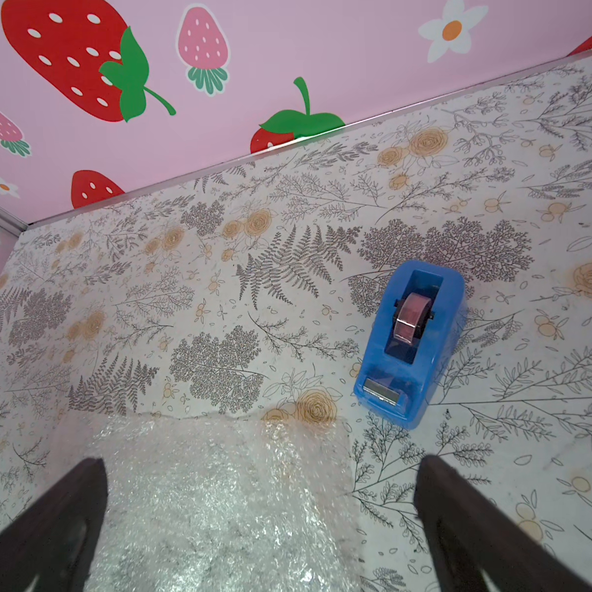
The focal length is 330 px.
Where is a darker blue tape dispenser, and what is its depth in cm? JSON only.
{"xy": [423, 311], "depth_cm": 24.6}
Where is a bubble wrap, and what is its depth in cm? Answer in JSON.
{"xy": [232, 508], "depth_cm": 30.1}
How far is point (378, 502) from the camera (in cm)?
25.5
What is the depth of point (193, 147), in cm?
55.0
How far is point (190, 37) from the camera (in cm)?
41.0
